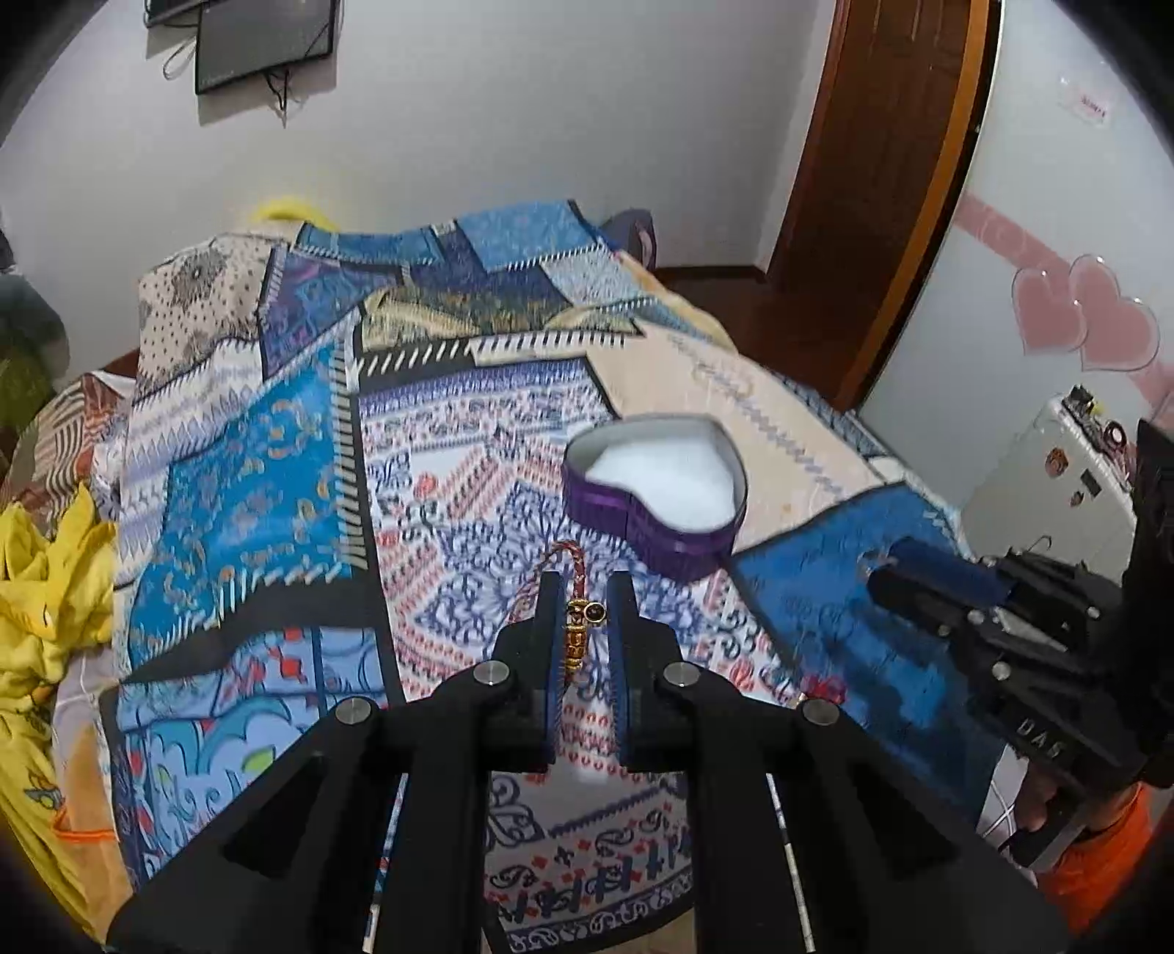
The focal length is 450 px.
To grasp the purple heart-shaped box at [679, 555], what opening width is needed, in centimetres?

The width across the purple heart-shaped box at [679, 555] works out to 9.3 centimetres.

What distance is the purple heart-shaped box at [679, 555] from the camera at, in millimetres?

The purple heart-shaped box at [679, 555] is at a depth of 205 millimetres.

